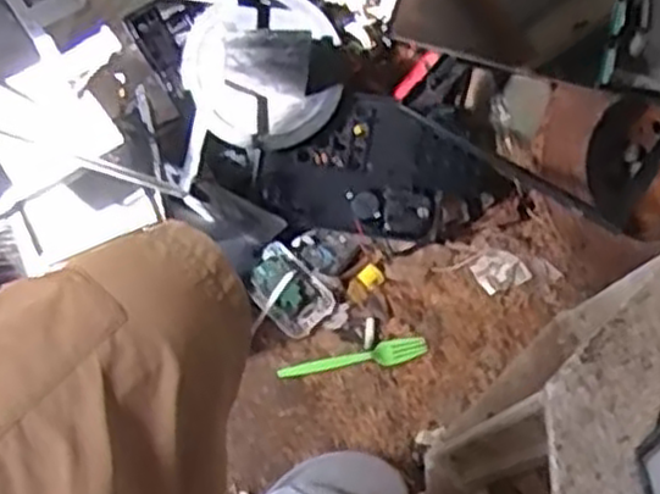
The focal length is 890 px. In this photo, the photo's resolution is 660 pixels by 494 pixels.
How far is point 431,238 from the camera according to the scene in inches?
37.45

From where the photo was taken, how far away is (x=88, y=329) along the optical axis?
1.450 ft

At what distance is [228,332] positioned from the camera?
0.471m

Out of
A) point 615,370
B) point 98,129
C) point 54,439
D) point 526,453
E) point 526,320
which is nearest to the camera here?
point 54,439

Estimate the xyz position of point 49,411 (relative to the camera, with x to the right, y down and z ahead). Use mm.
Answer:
(-137, 80, 431)

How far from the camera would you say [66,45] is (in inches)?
35.87

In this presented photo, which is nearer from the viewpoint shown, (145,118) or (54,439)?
(54,439)

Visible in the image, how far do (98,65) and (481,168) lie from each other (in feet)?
1.328

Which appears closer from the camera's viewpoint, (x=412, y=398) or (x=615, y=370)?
(x=615, y=370)

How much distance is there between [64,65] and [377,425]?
478 millimetres

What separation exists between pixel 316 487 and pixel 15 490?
0.487m

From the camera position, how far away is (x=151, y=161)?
0.901 meters

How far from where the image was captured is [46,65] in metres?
0.881

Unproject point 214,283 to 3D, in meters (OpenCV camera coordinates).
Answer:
(-0.062, 0.019, 0.473)

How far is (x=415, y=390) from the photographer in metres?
0.937

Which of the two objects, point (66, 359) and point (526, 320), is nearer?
point (66, 359)

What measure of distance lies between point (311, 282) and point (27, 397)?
55.9 centimetres

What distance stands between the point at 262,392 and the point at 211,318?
0.482 meters

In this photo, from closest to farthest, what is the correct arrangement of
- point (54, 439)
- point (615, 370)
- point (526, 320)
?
point (54, 439) → point (615, 370) → point (526, 320)

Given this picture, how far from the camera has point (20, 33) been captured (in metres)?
0.909

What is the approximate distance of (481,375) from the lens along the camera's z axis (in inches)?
37.02

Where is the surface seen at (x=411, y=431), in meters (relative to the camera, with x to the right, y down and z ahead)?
(0.085, 0.191, 0.922)

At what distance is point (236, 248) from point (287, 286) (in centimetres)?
8.1
